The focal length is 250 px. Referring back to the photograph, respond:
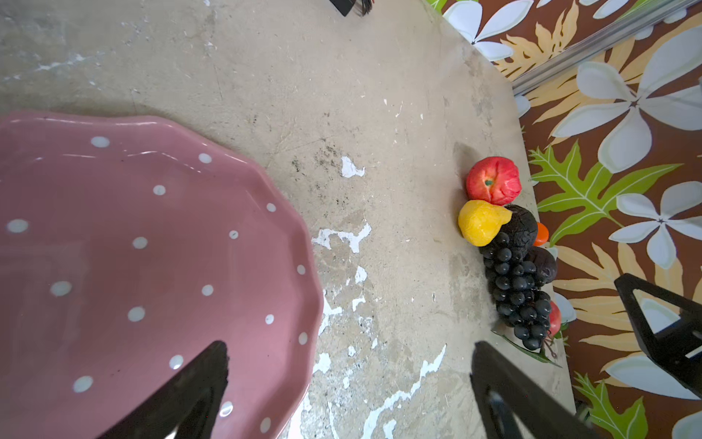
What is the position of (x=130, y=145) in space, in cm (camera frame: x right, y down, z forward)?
(-12.5, -3.9, 13.9)

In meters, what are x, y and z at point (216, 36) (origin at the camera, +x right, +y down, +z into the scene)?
(-0.103, -0.132, 0.188)

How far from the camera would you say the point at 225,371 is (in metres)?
0.097

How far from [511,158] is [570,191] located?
199 mm

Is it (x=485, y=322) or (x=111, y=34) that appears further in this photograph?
(x=485, y=322)

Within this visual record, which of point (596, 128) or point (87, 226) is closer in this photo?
point (87, 226)

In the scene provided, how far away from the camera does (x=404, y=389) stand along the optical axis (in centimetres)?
23.8

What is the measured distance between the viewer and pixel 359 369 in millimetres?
213

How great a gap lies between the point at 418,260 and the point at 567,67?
2.238 feet

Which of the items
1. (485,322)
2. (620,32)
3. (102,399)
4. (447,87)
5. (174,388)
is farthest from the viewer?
(620,32)

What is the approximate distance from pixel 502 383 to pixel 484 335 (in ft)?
1.033

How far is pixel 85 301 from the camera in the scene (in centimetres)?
12.1

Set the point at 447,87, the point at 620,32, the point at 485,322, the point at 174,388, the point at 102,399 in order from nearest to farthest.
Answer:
the point at 174,388, the point at 102,399, the point at 485,322, the point at 447,87, the point at 620,32

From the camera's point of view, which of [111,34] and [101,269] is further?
[111,34]

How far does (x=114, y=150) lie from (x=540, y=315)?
1.530ft

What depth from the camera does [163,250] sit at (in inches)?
5.66

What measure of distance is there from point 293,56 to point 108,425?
269mm

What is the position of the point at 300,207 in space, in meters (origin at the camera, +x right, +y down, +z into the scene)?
(-0.042, -0.009, 0.205)

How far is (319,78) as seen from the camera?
244 millimetres

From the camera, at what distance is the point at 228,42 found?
0.634 ft

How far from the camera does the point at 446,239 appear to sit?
0.327 metres

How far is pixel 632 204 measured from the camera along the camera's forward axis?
0.511 m

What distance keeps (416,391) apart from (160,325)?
22.8 centimetres
